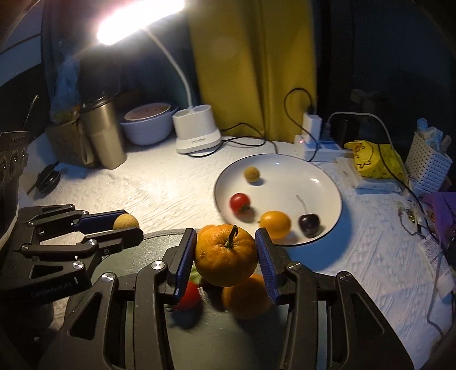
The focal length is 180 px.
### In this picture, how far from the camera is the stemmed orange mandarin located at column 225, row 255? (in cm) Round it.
10 cm.

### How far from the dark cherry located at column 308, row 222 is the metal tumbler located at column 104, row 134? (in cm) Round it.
38 cm.

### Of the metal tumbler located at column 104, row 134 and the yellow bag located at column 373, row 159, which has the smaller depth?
The yellow bag.

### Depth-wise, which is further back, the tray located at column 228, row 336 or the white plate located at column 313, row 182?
The white plate.

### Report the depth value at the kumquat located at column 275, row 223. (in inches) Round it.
7 in.

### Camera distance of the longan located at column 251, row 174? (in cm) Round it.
26 cm.

